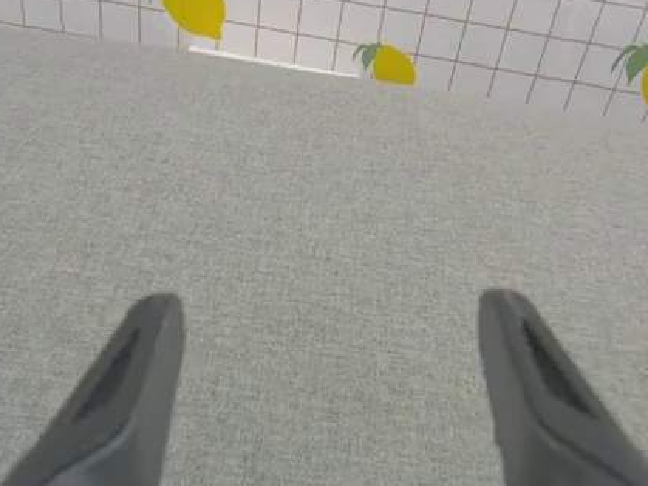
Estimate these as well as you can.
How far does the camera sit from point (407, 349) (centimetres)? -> ~24.5 centimetres.
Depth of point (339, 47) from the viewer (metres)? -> ~0.928 metres.
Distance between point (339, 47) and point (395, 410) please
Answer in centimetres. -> ~76.1 centimetres.
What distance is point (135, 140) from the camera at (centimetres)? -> ~33.0 centimetres.
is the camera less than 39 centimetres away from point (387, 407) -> Yes.
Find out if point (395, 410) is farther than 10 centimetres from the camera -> Yes.
